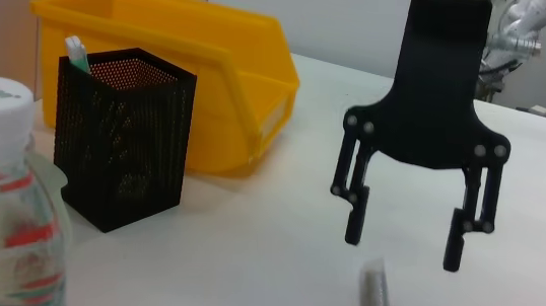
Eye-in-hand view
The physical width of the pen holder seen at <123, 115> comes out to 10 cm.
